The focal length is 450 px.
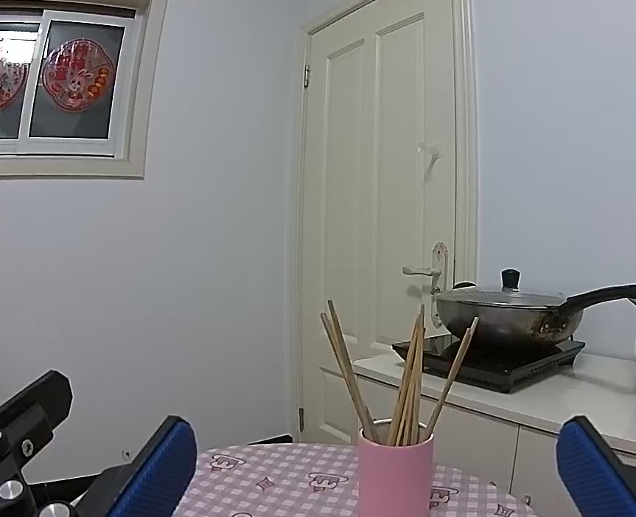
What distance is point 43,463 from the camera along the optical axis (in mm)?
1418

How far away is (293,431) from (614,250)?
1.630m

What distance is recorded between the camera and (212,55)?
5.977ft

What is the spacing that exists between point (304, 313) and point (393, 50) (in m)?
1.127

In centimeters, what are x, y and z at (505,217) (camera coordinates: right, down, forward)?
(49.8, -11.4, 115.2)

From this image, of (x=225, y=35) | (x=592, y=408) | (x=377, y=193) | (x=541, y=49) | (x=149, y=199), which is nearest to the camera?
(x=592, y=408)

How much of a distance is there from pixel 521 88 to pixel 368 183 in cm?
66.6

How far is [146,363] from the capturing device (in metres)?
1.698

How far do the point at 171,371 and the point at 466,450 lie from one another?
1.386 m

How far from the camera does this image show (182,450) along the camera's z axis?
0.105 meters

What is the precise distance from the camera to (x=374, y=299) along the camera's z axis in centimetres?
159.3

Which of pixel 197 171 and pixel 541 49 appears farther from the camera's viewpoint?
pixel 197 171

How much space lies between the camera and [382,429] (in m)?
0.485

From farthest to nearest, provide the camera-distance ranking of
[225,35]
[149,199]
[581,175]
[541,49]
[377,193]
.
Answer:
[225,35] > [149,199] > [377,193] > [541,49] > [581,175]

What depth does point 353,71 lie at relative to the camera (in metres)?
1.701

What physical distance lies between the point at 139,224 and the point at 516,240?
52.87 inches

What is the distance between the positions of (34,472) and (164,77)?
1.648 metres

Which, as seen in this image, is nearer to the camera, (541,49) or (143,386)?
(541,49)

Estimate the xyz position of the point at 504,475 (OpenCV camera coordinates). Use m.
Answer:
(0.282, 0.334, 0.605)

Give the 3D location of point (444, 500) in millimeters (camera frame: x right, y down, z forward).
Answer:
(147, 290, 478)

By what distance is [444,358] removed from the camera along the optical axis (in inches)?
31.39

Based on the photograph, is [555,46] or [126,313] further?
[126,313]

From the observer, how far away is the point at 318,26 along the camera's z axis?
1.886 m
